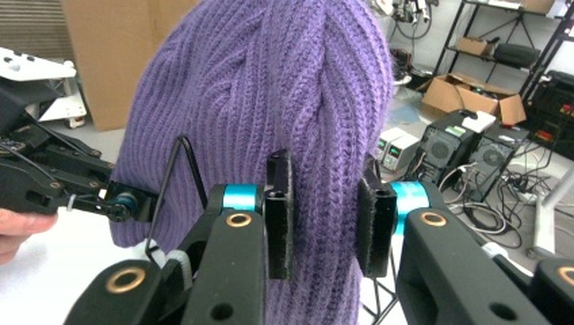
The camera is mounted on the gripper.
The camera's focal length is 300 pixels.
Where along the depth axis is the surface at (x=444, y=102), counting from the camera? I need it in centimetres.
226.4

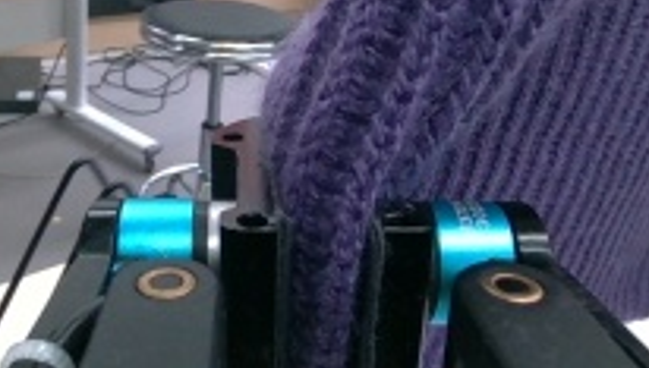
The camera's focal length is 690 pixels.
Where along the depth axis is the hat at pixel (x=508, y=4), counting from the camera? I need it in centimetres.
8.5

